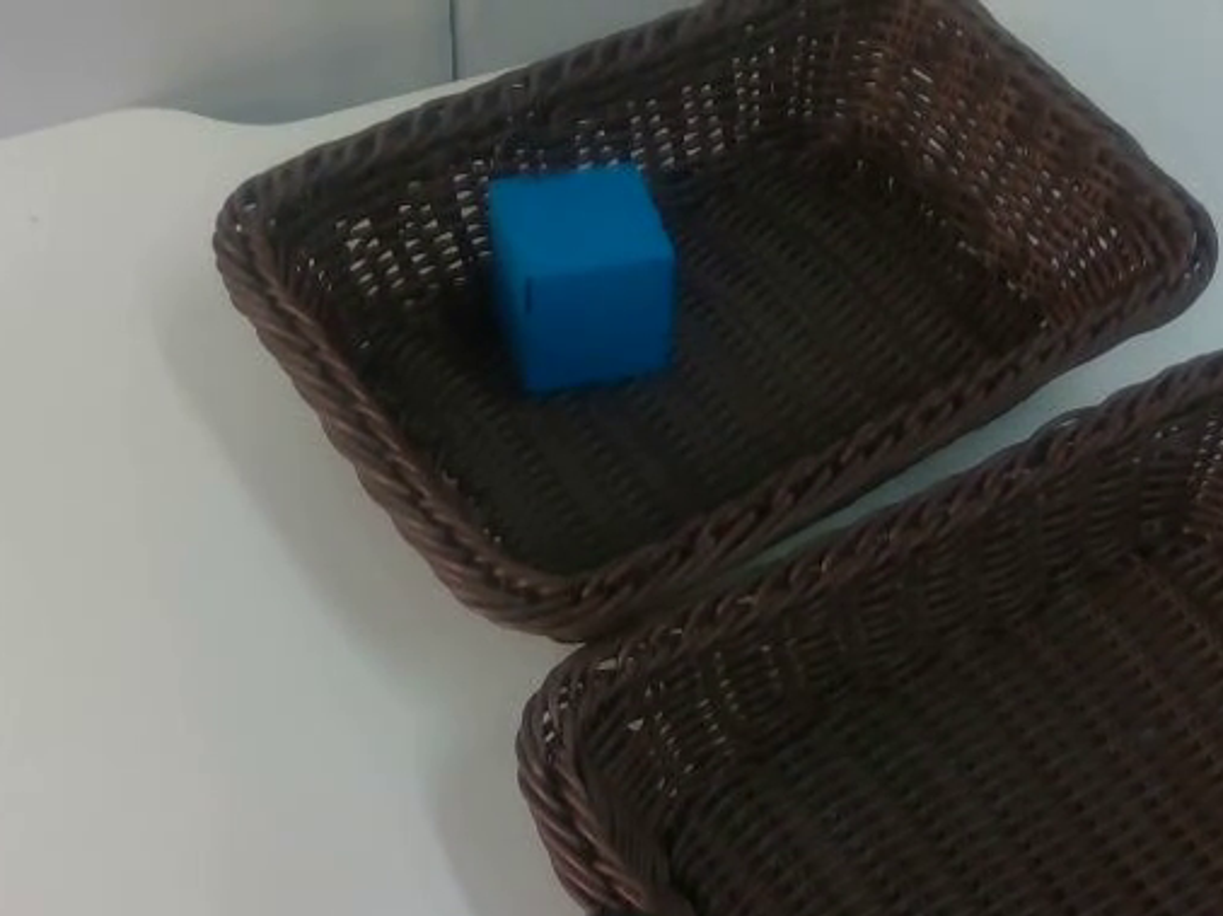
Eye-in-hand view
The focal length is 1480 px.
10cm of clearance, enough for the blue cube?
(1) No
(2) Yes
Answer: (2)
